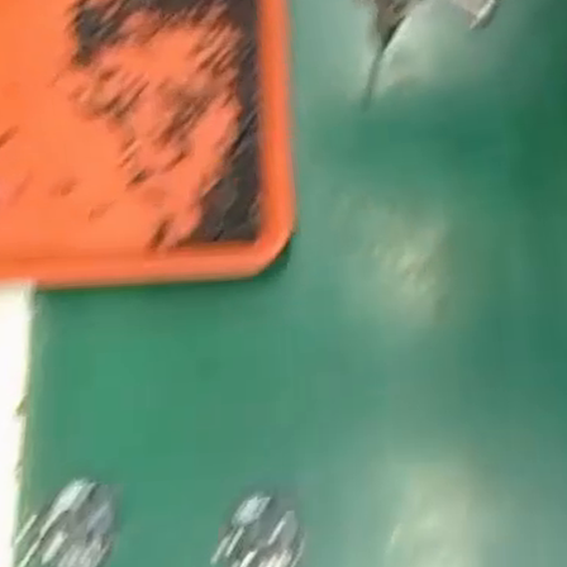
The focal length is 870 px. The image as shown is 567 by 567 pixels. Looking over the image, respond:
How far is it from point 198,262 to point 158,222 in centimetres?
2.9

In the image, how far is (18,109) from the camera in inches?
13.68

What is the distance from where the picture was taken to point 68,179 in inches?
13.36

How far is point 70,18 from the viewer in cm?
35.1

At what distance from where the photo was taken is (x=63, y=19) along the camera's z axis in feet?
1.16

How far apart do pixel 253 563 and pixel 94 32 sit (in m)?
0.21

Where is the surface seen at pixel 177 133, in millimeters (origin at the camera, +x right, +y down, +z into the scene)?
(-41, -58, 338)

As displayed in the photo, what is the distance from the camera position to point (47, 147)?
0.34 meters

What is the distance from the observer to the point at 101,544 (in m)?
0.32

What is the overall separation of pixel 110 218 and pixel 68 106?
0.05 m

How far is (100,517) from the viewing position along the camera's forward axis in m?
0.32

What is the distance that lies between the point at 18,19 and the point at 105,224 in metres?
0.10

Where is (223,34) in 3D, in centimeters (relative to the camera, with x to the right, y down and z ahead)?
(-2.4, -9.9, 34.1)

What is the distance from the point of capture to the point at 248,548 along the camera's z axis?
308 millimetres

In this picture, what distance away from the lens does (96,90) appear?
1.129 ft

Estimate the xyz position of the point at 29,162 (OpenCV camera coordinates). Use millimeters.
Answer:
(-97, -47, 342)

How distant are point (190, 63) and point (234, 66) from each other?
1.8 centimetres
